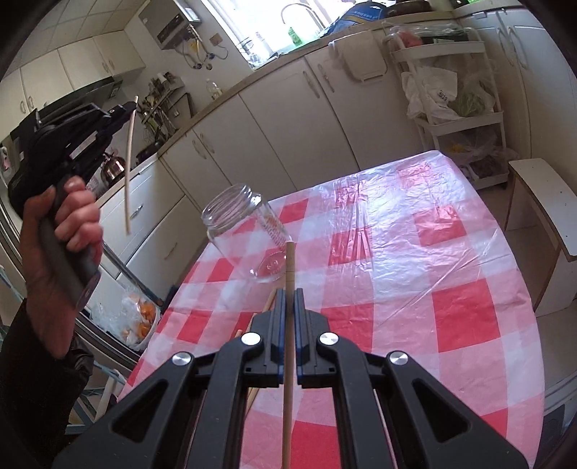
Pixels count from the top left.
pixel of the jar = [245, 231]
